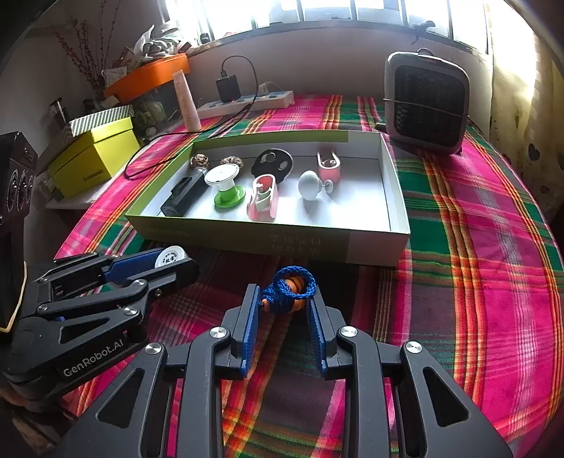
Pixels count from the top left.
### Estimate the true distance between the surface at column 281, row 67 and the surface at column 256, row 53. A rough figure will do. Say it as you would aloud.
three inches

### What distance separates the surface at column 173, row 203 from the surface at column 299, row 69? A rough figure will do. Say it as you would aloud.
twenty-one inches

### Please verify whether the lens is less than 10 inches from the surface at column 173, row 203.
yep

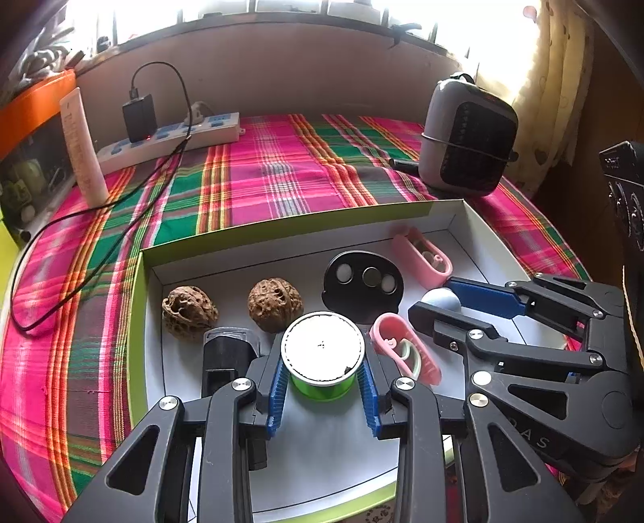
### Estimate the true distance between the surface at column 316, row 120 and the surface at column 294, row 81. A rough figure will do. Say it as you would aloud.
five inches

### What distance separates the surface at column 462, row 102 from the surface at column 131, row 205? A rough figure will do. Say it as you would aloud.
fourteen inches

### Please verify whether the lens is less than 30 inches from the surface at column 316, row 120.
yep

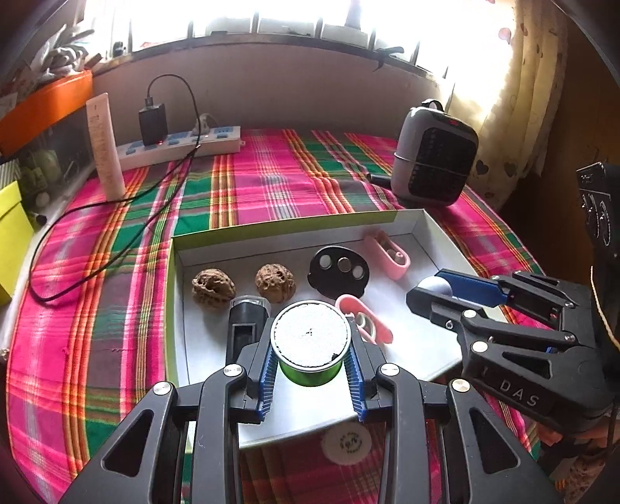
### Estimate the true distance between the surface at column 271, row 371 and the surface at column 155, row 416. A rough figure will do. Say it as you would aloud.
two inches

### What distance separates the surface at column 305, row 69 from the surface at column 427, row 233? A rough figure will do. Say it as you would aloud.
eighteen inches

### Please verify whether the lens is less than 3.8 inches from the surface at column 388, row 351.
nope

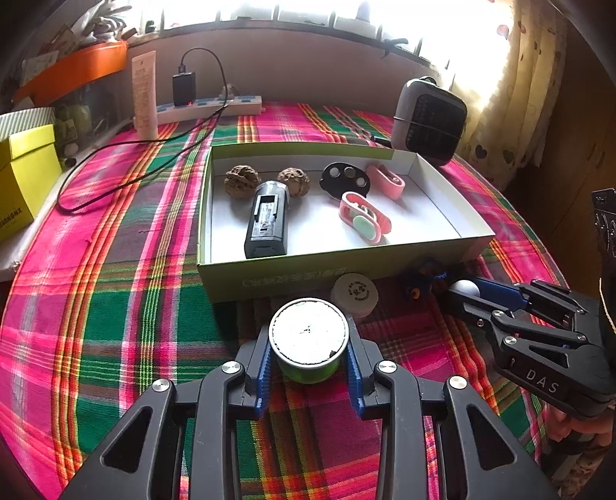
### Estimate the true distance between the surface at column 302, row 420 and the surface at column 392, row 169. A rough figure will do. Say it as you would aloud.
eleven inches

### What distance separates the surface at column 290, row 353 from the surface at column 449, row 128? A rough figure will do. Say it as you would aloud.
fifteen inches

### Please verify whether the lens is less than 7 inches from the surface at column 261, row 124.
nope

